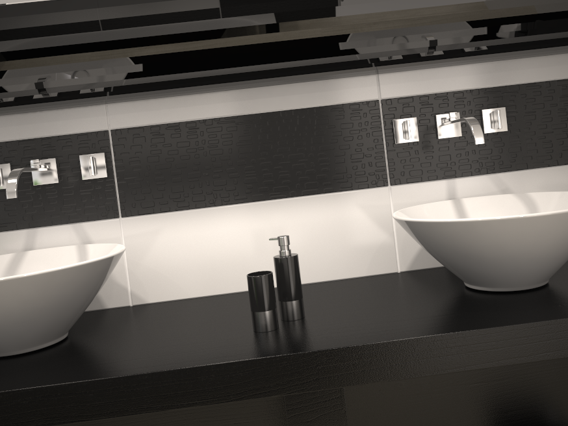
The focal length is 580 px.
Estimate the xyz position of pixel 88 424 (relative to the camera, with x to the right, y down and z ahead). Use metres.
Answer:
(-0.56, 0.60, 1.67)

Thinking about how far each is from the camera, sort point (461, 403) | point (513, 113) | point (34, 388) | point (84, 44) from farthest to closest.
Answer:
point (513, 113) > point (461, 403) > point (84, 44) > point (34, 388)

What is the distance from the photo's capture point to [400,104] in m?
1.82

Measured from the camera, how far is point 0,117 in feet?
5.82

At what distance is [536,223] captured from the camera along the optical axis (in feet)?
4.19

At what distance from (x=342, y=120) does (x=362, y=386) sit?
0.81 metres

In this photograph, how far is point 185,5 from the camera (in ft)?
5.00

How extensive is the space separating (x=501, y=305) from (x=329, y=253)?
0.62 m

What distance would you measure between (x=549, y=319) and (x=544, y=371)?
60cm

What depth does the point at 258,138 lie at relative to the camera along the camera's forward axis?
1810 mm

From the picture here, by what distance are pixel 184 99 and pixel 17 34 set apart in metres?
0.50

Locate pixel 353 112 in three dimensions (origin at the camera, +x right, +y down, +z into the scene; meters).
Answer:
(0.22, -0.32, 1.82)

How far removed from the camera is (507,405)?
5.63 ft

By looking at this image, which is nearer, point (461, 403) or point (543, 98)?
point (461, 403)

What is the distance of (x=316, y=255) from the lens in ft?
6.06

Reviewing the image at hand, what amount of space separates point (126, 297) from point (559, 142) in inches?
58.1

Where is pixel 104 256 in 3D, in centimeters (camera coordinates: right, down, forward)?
(-43, 11, 141)

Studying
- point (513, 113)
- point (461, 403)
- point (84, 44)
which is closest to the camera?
point (84, 44)

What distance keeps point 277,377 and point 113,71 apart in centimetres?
95

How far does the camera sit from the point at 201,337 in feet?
4.56

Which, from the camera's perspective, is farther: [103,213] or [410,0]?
[103,213]

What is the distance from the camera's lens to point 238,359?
1198 mm

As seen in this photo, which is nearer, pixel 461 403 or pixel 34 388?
pixel 34 388
